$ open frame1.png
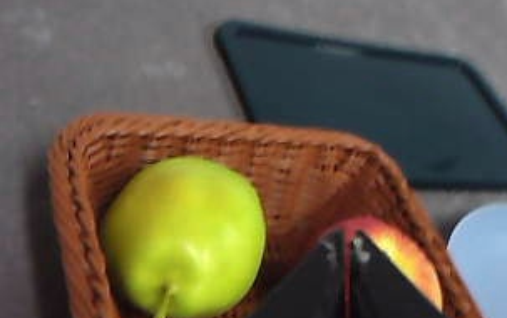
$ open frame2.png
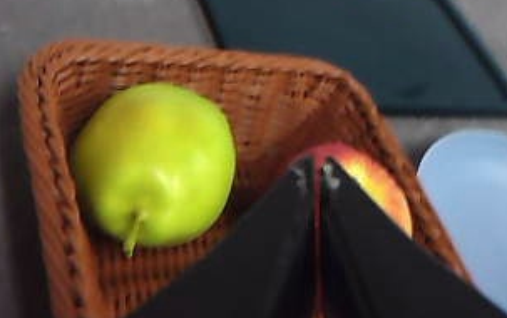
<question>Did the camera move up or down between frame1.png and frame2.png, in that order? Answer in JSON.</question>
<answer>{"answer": "down"}</answer>
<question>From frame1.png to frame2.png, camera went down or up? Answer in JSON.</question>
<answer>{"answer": "down"}</answer>
